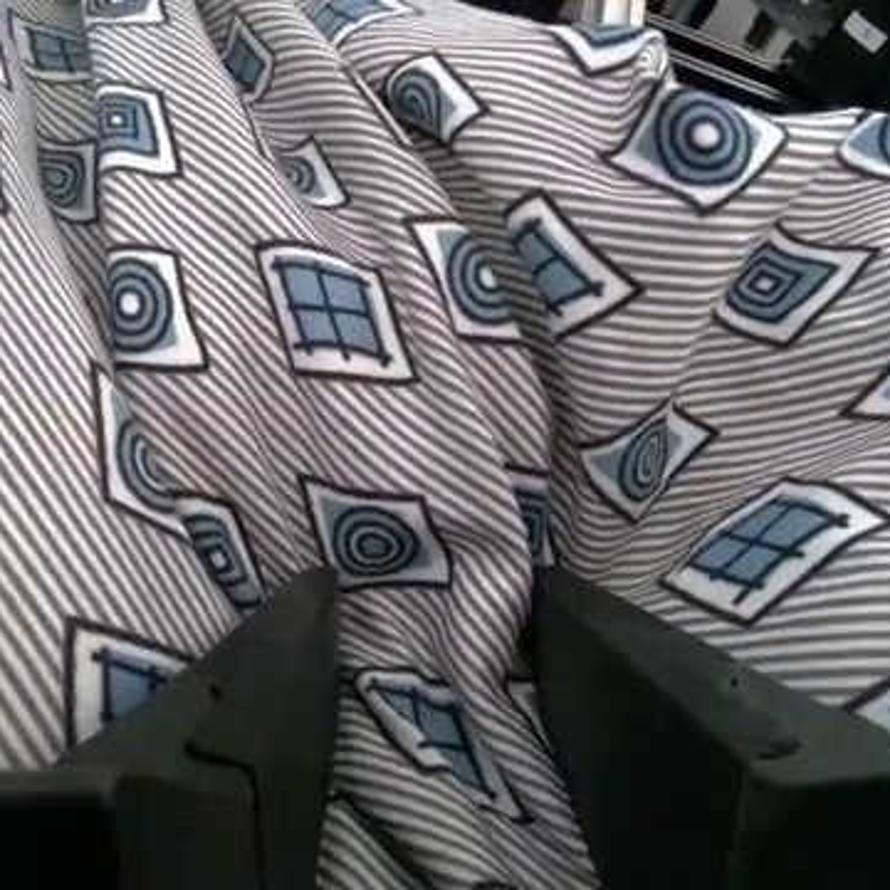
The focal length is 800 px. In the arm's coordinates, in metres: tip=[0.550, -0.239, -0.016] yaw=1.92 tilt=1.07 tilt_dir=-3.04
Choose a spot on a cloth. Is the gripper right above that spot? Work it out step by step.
Cloth: at (75, 334)
Where the gripper would land: (434, 592)
Error right in the picture ≈ -0.053 m
Error up in the picture ≈ 0.020 m
Picture right, in the arm's axes = (cos(yaw), sin(yaw)) = (cos(1.92), sin(1.92)) = (-0.342, 0.940)
Picture up, in the arm's axes = (-sin(yaw), cos(yaw)) = (-0.940, -0.342)
Move = error right × picture right + error up × picture up = -0.053 × (-0.342, 0.940) + 0.020 × (-0.940, -0.342) = (-0.001, -0.057) m
New position = tip + move = (0.550, -0.239) + (-0.001, -0.057) = (0.549, -0.296) m
Distance to move = √((-0.001)² + (-0.057)²) = 0.057 m
Lined up (within 0.02 m)? 0.057 ≥ 0.02, so no
